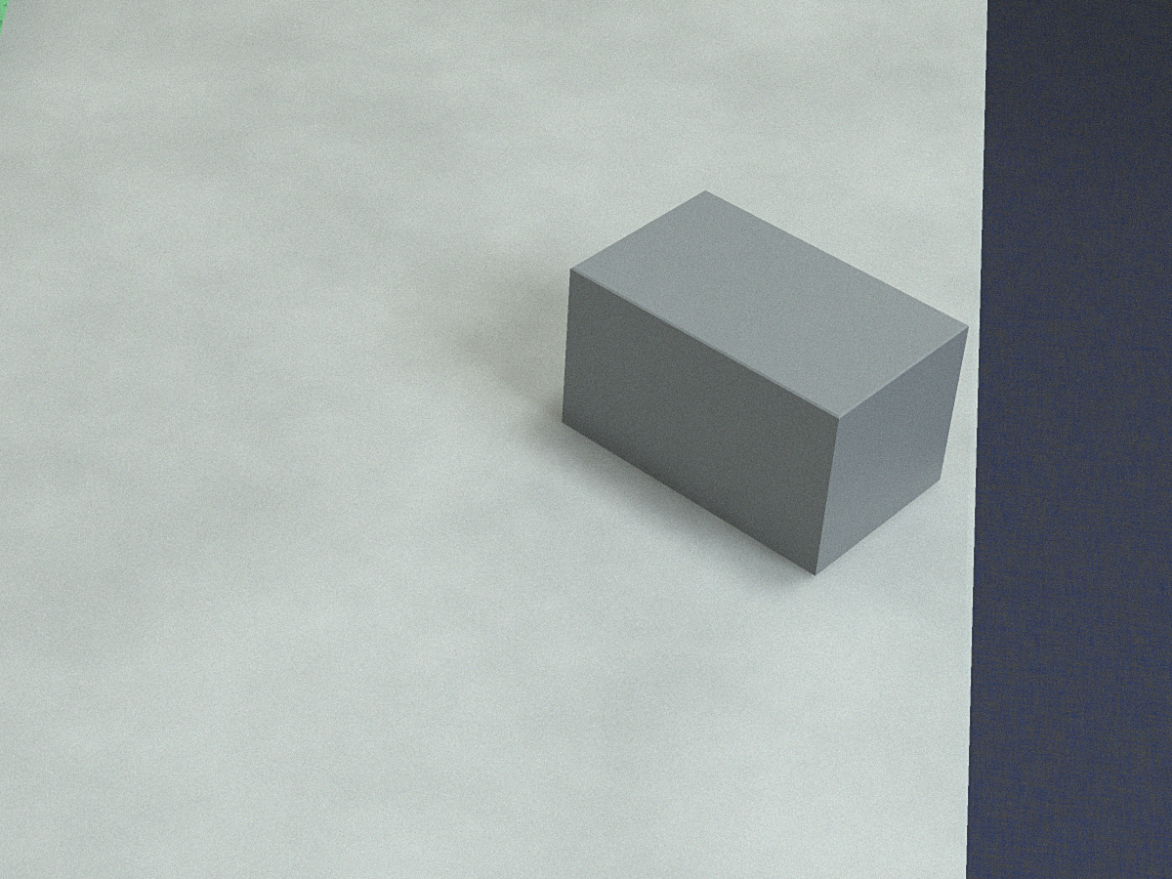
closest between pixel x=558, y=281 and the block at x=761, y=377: the block at x=761, y=377
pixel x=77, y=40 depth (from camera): 0.750 meters
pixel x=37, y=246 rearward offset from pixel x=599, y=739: 0.140 meters
